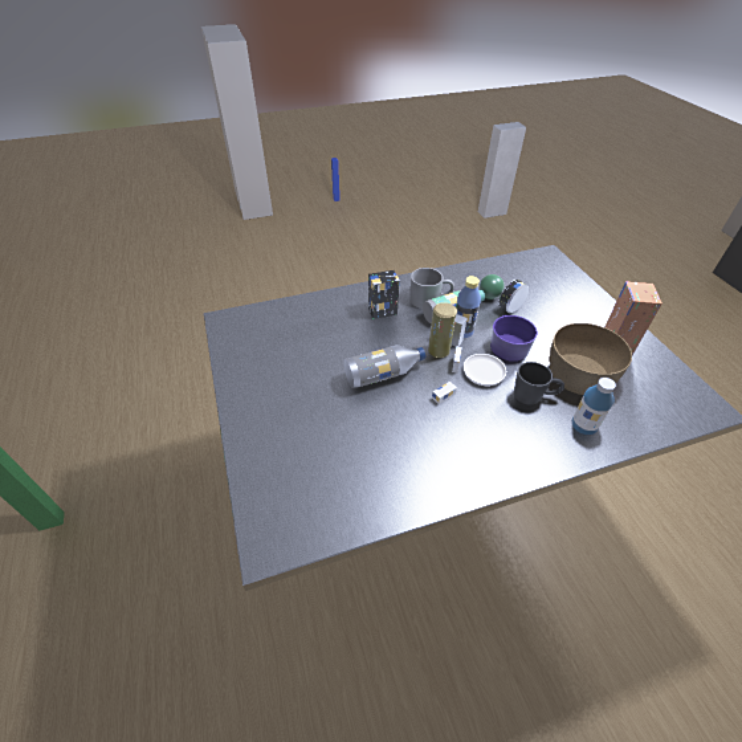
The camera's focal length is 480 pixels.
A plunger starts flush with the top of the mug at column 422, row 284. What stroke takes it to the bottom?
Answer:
7 centimeters.
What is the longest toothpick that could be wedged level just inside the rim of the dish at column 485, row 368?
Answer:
9 centimeters.
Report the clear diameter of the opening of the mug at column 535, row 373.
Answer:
7 centimeters.
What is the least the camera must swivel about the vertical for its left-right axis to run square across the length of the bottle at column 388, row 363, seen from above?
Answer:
68 degrees.
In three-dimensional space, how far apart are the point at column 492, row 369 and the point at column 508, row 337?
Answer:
13 centimeters.
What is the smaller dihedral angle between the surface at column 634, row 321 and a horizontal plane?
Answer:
90 degrees.
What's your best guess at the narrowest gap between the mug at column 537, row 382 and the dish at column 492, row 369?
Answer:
3 centimeters.
